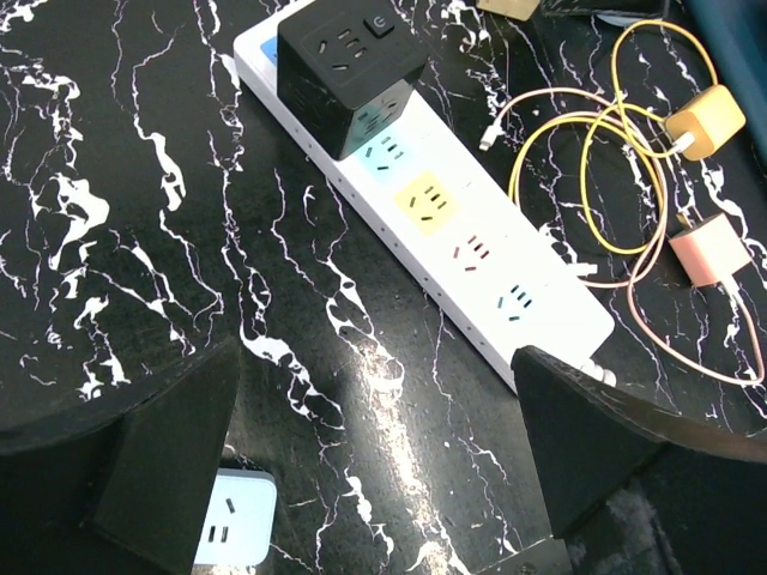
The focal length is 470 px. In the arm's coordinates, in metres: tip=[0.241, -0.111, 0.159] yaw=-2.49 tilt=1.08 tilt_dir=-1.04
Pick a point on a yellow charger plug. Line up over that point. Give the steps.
Yellow charger plug: pixel (712, 116)
Where the gripper would land: (327, 369)
Error right in the picture ≈ 0.290 m
Error up in the picture ≈ 0.200 m
Picture right, in the arm's axes = (cos(yaw), sin(yaw)) = (cos(-2.49), sin(-2.49)) = (-0.795, -0.606)
Picture up, in the arm's axes = (-sin(yaw), cos(yaw)) = (0.606, -0.795)
Move = error right × picture right + error up × picture up = 0.290 × (-0.795, -0.606) + 0.200 × (0.606, -0.795) = (-0.109, -0.335) m
Goal = tip + move = (0.241, -0.111) + (-0.109, -0.335) = (0.132, -0.446) m
Distance to move = √((-0.109)² + (-0.335)²) = 0.352 m
Lined up before the move (within 0.02 m)? 0.352 ≥ 0.02, so no
